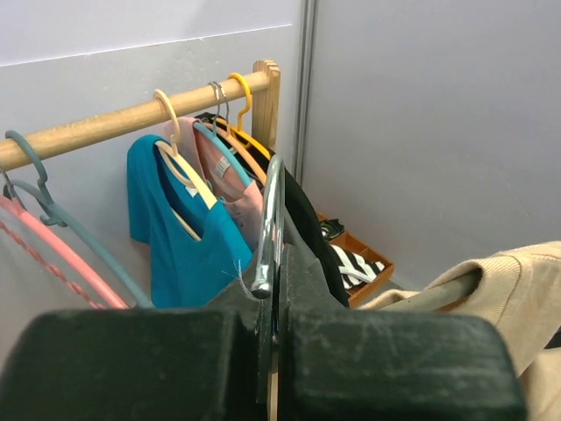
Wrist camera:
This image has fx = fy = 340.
between point (341,17) and point (189,158) which is further from camera
Point (341,17)
What depth does the camera see point (259,20) at, in inches?
29.3 in
From point (259,20), how far is point (193,37), in inches?
6.8 in
camera to point (415,65) distance pls
Report lengths in inches.
28.4 in
Along the viewing direction, how far away is point (417,96), in inches?
29.4 in
Estimate the distance between the camera and point (169,286). Report lengths in inches.
26.0 in
What's the camera's distance to point (193,37), in inches?
25.7 in
